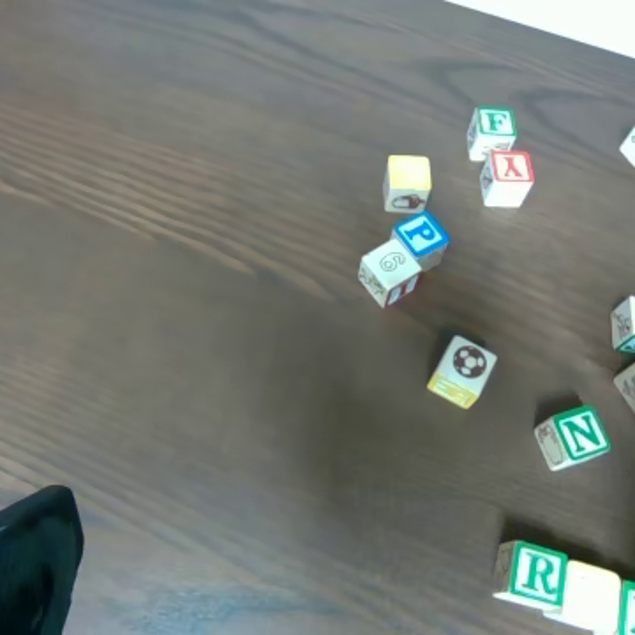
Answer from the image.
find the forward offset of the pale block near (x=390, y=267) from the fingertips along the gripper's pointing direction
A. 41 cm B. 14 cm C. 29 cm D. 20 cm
C
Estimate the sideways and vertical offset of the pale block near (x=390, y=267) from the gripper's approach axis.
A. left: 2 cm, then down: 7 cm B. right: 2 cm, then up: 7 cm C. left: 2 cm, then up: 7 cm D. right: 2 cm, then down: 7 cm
D
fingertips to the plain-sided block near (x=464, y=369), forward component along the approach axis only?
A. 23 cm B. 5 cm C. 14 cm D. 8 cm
A
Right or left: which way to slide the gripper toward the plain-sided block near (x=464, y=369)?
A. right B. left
A
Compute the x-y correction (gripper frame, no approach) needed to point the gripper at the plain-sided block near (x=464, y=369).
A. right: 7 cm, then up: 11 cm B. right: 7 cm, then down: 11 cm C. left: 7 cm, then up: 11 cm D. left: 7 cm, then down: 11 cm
B
